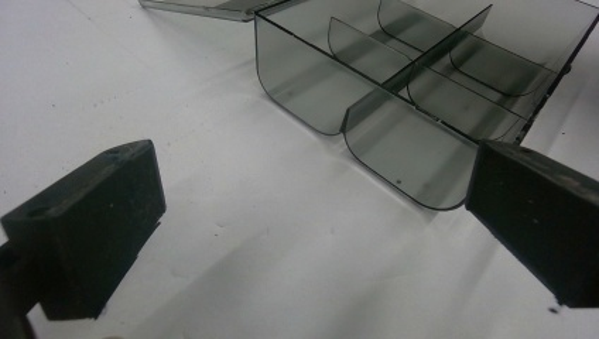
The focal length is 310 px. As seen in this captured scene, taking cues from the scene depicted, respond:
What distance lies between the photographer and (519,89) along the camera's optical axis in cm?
20.2

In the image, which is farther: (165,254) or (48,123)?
(48,123)

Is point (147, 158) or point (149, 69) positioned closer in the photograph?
point (147, 158)

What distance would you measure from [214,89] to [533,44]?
0.847 ft

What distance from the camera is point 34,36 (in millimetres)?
185

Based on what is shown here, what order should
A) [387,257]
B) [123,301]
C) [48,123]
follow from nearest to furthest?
[123,301]
[387,257]
[48,123]

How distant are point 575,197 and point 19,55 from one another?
24.6 cm

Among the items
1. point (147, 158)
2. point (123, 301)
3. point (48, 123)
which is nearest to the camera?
point (147, 158)

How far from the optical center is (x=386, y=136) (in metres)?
0.130

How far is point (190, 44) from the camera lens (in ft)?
0.648

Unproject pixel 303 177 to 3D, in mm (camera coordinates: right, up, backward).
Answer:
(2, -4, -141)

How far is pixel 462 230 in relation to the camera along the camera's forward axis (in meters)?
0.133

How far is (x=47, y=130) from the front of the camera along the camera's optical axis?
141 mm

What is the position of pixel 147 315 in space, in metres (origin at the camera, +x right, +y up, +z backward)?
(-0.049, -0.048, -0.099)

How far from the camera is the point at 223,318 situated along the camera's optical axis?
0.333ft

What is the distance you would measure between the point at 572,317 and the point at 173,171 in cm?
16.9

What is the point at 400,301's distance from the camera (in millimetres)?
111

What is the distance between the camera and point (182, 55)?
0.189m

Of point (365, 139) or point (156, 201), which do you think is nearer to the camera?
point (156, 201)

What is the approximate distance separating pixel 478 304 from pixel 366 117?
0.276 feet

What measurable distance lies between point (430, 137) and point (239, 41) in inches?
5.82

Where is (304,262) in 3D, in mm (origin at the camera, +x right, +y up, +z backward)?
(2, -35, -117)

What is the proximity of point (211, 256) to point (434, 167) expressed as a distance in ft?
0.304
